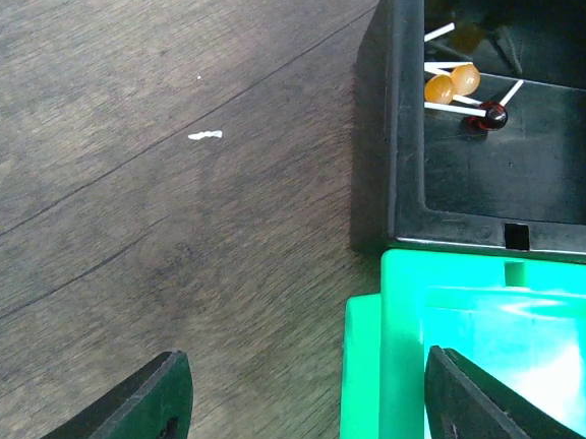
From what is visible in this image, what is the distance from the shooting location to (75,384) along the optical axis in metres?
0.155

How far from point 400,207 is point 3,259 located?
0.158 meters

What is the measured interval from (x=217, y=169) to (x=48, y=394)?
11.2 cm

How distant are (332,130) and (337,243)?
54 mm

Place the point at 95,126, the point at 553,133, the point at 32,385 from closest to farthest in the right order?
1. the point at 32,385
2. the point at 95,126
3. the point at 553,133

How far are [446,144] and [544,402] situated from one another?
0.126m

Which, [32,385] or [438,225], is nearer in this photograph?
[438,225]

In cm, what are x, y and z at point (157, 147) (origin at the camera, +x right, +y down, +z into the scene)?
(-6.0, -3.2, 17.9)

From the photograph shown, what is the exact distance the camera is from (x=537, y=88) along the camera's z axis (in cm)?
20.7

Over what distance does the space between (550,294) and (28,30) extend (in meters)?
0.230

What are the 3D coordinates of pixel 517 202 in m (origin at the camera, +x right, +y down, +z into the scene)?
(0.111, -0.008, 0.193)

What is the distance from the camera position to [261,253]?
175mm

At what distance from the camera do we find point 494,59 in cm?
19.3

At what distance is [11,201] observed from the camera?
0.549 feet

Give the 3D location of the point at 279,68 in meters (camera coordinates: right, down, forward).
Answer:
(-0.007, -0.073, 0.195)

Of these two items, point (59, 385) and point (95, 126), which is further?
point (95, 126)

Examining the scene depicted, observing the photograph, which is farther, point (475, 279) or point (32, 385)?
point (32, 385)

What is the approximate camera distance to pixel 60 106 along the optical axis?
0.178 meters

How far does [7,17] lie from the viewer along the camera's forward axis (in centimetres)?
18.4

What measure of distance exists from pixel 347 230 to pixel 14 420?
0.495ft

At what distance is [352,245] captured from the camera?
0.174 meters

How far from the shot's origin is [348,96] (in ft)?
0.643

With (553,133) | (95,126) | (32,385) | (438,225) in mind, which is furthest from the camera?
(553,133)
